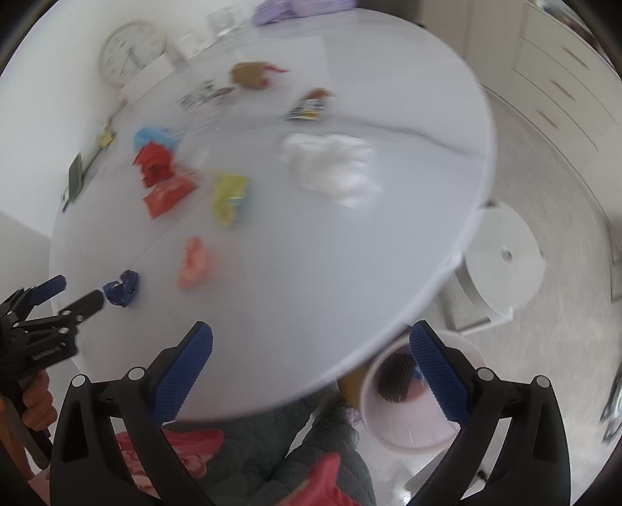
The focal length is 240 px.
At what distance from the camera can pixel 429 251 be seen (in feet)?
0.637

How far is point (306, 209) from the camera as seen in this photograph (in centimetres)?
23.2

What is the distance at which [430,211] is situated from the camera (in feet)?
0.670

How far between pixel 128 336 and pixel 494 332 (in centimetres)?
112.5

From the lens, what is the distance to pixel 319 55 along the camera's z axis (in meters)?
0.335

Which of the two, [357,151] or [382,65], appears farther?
[382,65]

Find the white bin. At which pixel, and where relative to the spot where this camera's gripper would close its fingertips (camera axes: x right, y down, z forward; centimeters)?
(408, 424), offset (21.2, 32.7, 26.7)

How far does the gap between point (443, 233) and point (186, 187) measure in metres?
0.302

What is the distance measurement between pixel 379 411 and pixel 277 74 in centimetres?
69.8

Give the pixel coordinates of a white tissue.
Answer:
(330, 162)

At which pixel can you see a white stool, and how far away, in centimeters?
(504, 258), 44.2 centimeters

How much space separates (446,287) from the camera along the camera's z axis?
2.762 feet

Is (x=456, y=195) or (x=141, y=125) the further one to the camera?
(x=141, y=125)

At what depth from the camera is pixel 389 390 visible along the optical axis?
0.513m

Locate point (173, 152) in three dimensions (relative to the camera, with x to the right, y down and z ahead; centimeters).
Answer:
(-22.7, -17.2, 32.3)

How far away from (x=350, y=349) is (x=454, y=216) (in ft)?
0.508

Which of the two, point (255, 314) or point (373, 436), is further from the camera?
point (373, 436)

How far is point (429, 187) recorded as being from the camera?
212 mm

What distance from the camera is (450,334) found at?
1.146ft

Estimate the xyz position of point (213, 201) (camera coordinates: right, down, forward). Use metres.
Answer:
(-0.104, -0.060, 0.240)
